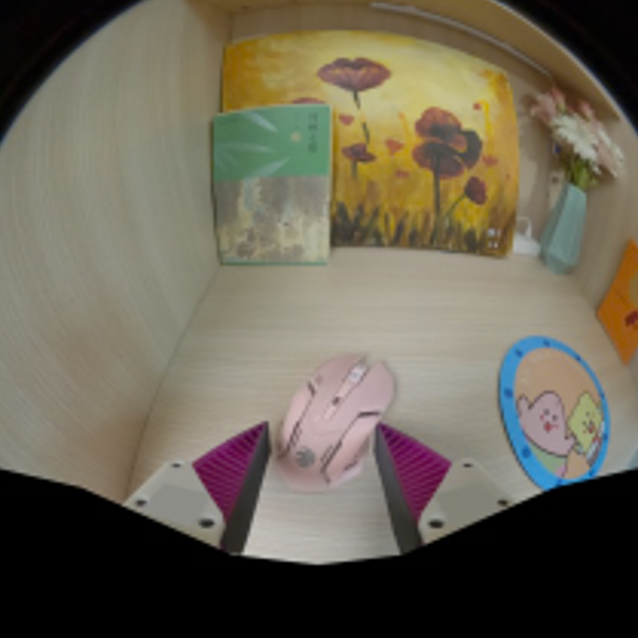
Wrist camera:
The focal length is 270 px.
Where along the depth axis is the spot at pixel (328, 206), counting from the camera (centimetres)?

34.4 cm

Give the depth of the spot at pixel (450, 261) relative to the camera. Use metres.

0.389 m

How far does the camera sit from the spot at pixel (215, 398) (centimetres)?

22.5 cm

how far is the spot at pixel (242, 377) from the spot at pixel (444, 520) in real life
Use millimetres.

216 mm

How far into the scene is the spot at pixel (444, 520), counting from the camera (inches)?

2.3 in

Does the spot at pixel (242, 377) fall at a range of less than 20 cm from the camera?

nope

